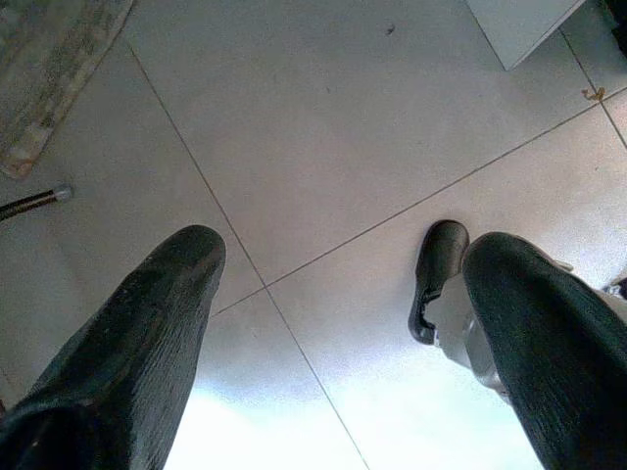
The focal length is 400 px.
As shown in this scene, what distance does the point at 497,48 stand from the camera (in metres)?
0.583

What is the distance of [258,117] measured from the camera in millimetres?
645

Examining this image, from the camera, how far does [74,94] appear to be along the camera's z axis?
69.1 centimetres

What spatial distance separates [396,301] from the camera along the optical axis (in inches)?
25.15

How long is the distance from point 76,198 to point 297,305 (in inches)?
17.36

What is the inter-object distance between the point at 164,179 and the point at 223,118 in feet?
0.482

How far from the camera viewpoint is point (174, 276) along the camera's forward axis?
0.253 ft

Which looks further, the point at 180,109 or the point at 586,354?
the point at 180,109

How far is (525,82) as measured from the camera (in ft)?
1.925

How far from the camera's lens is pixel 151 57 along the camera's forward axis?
667mm

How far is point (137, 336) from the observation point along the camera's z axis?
6.1cm

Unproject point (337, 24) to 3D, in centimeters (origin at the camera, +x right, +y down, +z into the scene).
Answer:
(3.2, -32.3, 61.4)

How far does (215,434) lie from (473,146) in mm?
658

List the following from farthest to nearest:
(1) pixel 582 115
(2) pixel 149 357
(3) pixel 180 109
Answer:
(3) pixel 180 109
(1) pixel 582 115
(2) pixel 149 357

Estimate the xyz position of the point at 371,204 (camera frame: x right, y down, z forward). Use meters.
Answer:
(0.087, -0.047, 0.630)

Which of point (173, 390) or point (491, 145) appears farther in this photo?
point (491, 145)

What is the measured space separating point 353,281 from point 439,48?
0.381 meters

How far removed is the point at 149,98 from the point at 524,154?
0.611 meters

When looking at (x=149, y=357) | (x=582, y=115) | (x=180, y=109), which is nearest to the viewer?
(x=149, y=357)

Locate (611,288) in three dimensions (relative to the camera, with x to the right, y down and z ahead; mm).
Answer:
(444, 82, 598)

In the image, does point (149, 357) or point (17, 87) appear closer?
point (149, 357)

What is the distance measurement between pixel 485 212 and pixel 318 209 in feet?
0.846

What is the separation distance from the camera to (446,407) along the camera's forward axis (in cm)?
65.1
